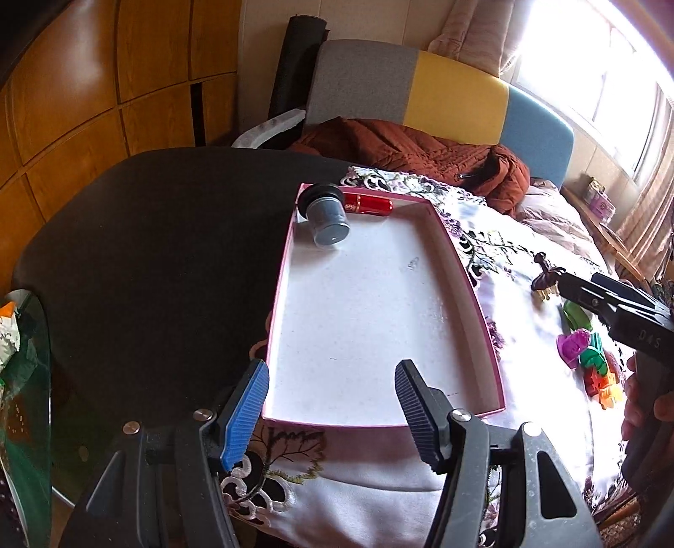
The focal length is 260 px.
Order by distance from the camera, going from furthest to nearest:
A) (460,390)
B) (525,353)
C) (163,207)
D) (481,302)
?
(163,207), (481,302), (525,353), (460,390)

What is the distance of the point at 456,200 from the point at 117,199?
65.3 centimetres

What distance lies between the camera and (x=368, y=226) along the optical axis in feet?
1.063

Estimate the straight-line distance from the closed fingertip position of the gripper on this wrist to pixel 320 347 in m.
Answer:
0.083

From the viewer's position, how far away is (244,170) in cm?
41.2

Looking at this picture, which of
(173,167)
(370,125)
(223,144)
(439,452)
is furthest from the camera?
(223,144)

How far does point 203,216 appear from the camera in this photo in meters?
0.318

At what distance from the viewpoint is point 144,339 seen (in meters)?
0.198

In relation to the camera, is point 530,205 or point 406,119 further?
point 406,119

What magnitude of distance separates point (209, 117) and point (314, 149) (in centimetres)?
62.8

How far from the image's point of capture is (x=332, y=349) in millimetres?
213

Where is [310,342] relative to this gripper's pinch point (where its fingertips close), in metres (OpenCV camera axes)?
(-0.017, 0.005, 0.085)

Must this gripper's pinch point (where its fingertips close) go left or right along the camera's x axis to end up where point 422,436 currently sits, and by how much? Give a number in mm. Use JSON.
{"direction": "right", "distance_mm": 32}

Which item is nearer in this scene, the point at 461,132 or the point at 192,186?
the point at 192,186

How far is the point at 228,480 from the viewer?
0.139 meters

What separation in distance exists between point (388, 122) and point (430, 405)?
90.7cm

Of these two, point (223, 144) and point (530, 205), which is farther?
point (223, 144)

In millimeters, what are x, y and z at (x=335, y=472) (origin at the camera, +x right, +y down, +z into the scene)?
(3, 124, 151)

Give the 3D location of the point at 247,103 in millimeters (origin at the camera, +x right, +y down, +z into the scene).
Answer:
(-447, -1022, 1052)

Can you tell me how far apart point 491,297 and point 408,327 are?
0.132 metres

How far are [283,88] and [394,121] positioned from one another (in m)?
0.487

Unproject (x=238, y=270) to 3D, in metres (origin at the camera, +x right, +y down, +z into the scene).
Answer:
(-0.098, -0.025, 0.262)

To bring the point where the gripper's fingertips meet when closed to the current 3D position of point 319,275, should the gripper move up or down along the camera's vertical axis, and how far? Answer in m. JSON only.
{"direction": "up", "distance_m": 0.054}

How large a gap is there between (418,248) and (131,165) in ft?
2.233

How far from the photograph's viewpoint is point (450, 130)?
28.83 inches

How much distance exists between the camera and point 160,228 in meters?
0.299

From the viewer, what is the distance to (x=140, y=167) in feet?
1.432
